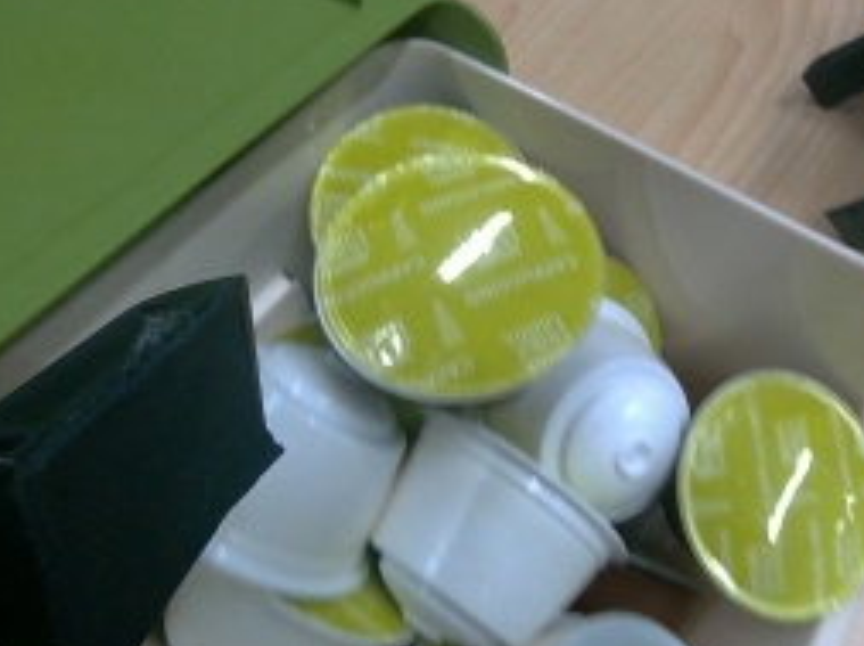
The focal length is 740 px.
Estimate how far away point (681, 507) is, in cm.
15.3
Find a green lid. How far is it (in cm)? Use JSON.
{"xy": [780, 469], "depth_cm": 16.1}
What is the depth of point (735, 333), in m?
0.180
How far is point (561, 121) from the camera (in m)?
0.165
